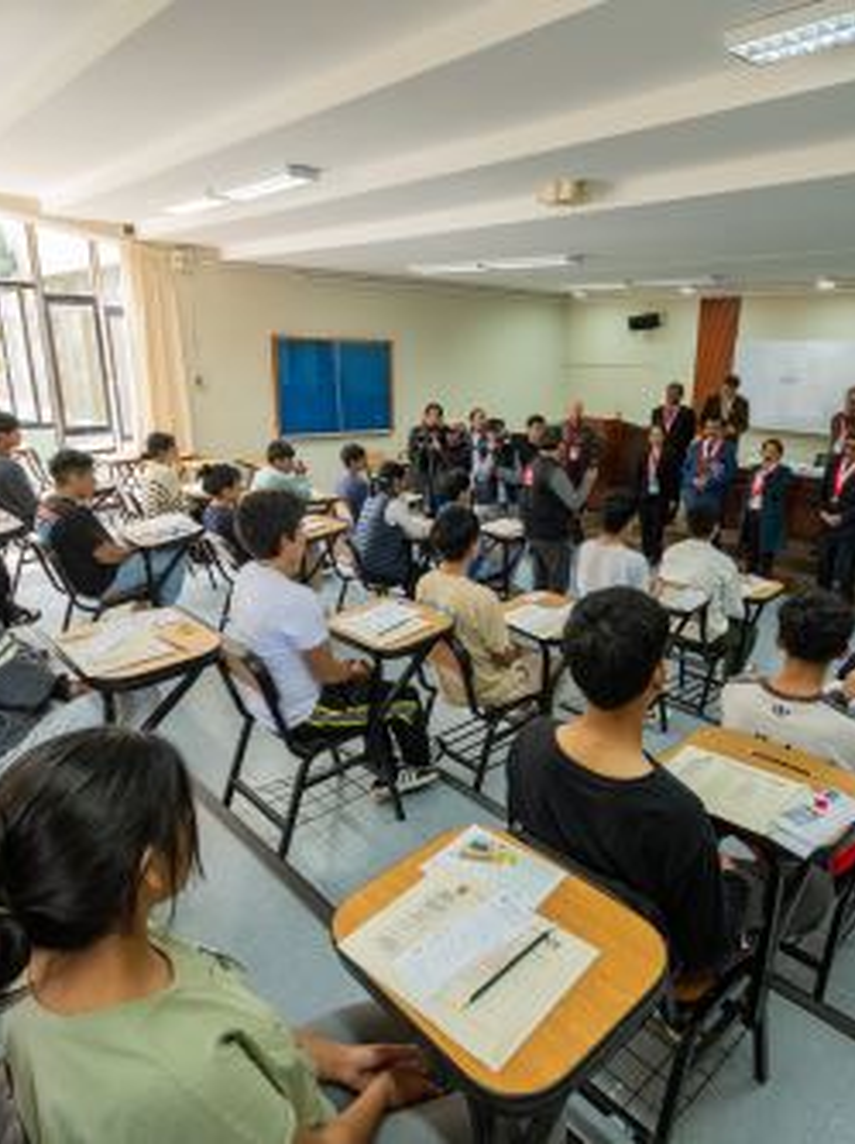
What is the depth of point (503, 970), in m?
1.08
